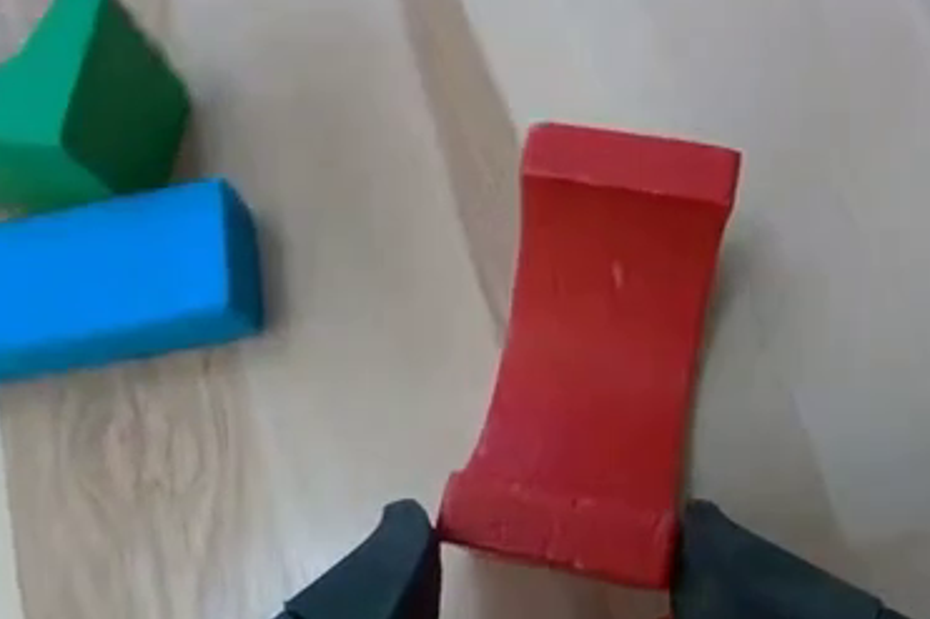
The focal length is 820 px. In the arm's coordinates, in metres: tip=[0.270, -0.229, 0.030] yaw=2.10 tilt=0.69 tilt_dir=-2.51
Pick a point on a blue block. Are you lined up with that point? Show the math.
Blue block: at (109, 281)
Going straight down, the gripper lands at: (551, 547)
Gap right in the image ≈ -0.070 m
Gap up in the image ≈ 0.044 m
Image right, in the arm's axes = (cos(yaw), sin(yaw)) = (cos(2.10), sin(2.10)) = (-0.505, 0.863)
Image up, in the arm's axes = (-sin(yaw), cos(yaw)) = (-0.863, -0.505)
Move = gap right × image right + gap up × image up = -0.070 × (-0.505, 0.863) + 0.044 × (-0.863, -0.505) = (-0.003, -0.083) m
New position = tip + move = (0.270, -0.229) + (-0.003, -0.083) = (0.267, -0.312) m
Distance to move = √((-0.003)² + (-0.083)²) = 0.083 m
Lined up (within 0.02 m)? 0.083 ≥ 0.02, so no
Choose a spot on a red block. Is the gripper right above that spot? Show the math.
Red block: at (560, 499)
Going straight down, the gripper lands at: (551, 547)
Gap right in the image ≈ 0.001 m
Gap up in the image ≈ 0.006 m
Image right, in the arm's axes = (cos(yaw), sin(yaw)) = (cos(2.10), sin(2.10)) = (-0.505, 0.863)
Image up, in the arm's axes = (-sin(yaw), cos(yaw)) = (-0.863, -0.505)
Move = gap right × image right + gap up × image up = 0.001 × (-0.505, 0.863) + 0.006 × (-0.863, -0.505) = (-0.006, -0.002) m
New position = tip + move = (0.270, -0.229) + (-0.006, -0.002) = (0.264, -0.231) m
Distance to move = √((-0.006)² + (-0.002)²) = 0.006 m
Lined up (within 0.02 m)? 0.006 < 0.02, so yes
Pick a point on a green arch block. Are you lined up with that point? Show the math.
Green arch block: at (43, 134)
Going straight down, the gripper lands at: (551, 547)
Gap right in the image ≈ -0.075 m
Gap up in the image ≈ 0.061 m
Image right, in the arm's axes = (cos(yaw), sin(yaw)) = (cos(2.10), sin(2.10)) = (-0.505, 0.863)
Image up, in the arm's axes = (-sin(yaw), cos(yaw)) = (-0.863, -0.505)
Move = gap right × image right + gap up × image up = -0.075 × (-0.505, 0.863) + 0.061 × (-0.863, -0.505) = (-0.015, -0.096) m
New position = tip + move = (0.270, -0.229) + (-0.015, -0.096) = (0.255, -0.325) m
Distance to move = √((-0.015)² + (-0.096)²) = 0.097 m
Lined up (within 0.02 m)? 0.097 ≥ 0.02, so no
